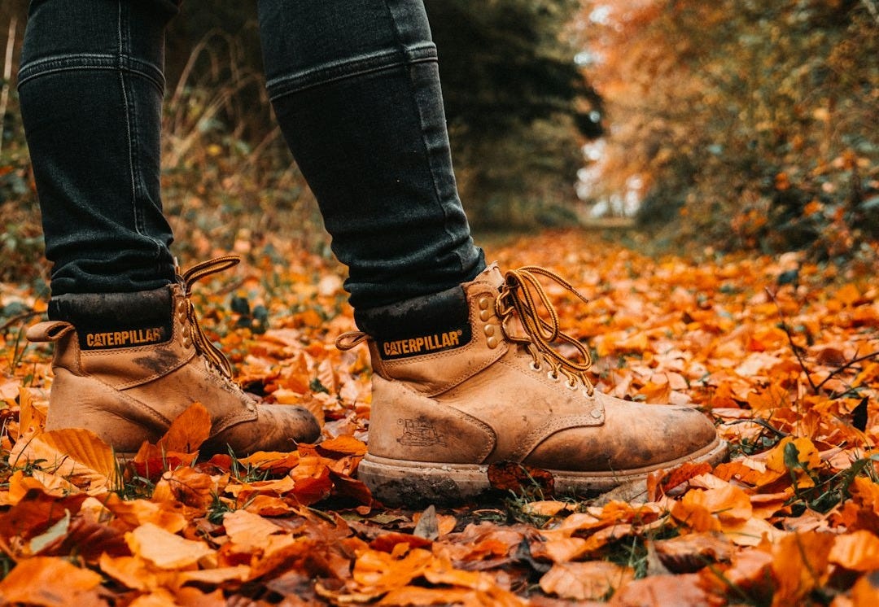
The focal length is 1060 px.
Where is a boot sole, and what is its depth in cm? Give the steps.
Position in the image: (476, 478)
Edges: (365, 483), (724, 456)
Size in pixels = √((724 - 365)² + (483 - 456)²) = 360 px
Actual size ≈ 29.2 cm
Distance from the camera = focal length × actual size / size in pixels = 1060 × 29.2 / 360 = 86.0 cm
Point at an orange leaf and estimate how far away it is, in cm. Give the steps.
Position in the image: (72, 456)
Edges: (18, 442), (116, 468)
Size in pixels = √((116 - 18)² + (468 - 442)²) = 101 px
Actual size ≈ 8.0 cm
Distance from the camera = focal length × actual size / size in pixels = 1060 × 8.0 / 101 = 84.0 cm
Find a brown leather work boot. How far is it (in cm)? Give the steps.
Position in the image: (503, 399)
Edges: (337, 344), (724, 450)
Size in pixels = √((724 - 337)² + (450 - 344)²) = 401 px
Actual size ≈ 32.8 cm
Distance from the camera = focal length × actual size / size in pixels = 1060 × 32.8 / 401 = 86.7 cm
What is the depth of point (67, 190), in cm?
85.9
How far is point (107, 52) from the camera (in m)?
0.860
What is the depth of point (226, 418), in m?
0.931
